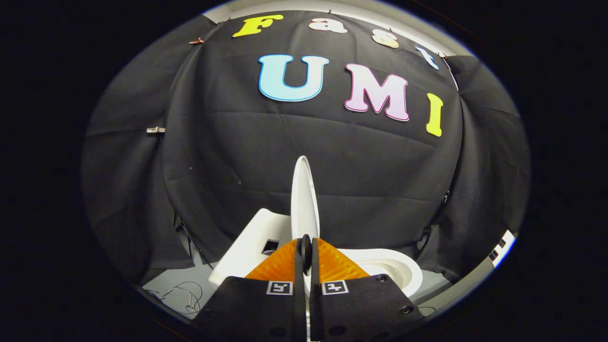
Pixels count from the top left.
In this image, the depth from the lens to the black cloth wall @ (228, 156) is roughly 62.9 centimetres.
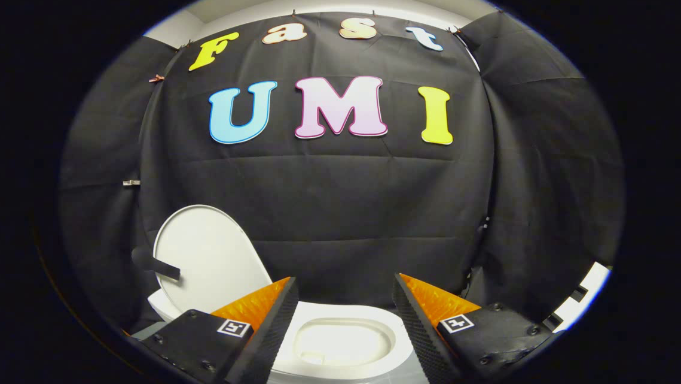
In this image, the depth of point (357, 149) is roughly 72.4 centimetres.
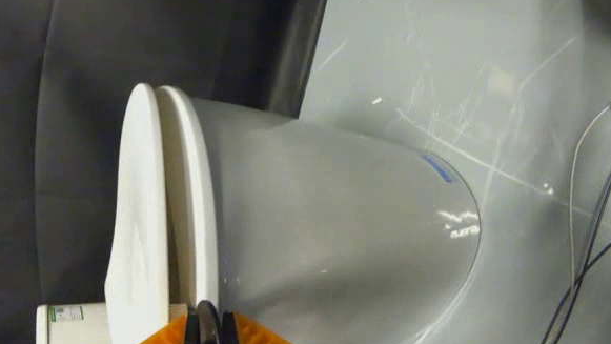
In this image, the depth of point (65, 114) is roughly 53.4 centimetres.
